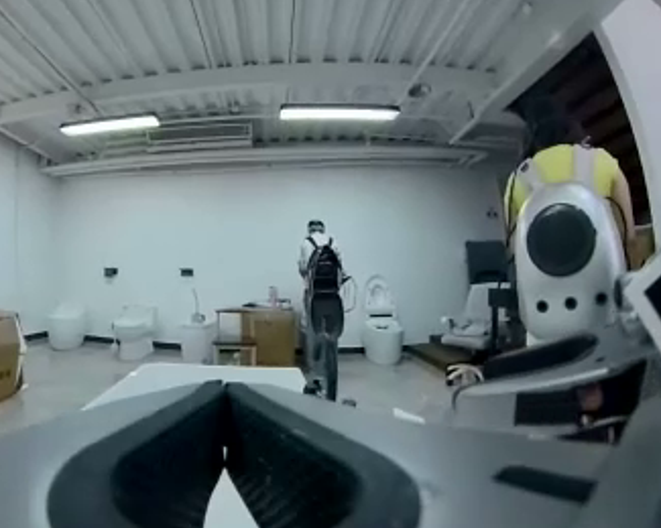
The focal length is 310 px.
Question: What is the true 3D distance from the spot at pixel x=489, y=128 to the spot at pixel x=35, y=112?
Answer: approx 552 centimetres

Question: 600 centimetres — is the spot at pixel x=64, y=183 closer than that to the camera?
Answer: yes

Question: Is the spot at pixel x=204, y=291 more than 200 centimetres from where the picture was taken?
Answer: yes

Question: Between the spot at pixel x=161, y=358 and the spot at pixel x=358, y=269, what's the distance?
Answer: Straight line: 286 centimetres.

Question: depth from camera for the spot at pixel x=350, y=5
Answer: 194 centimetres.

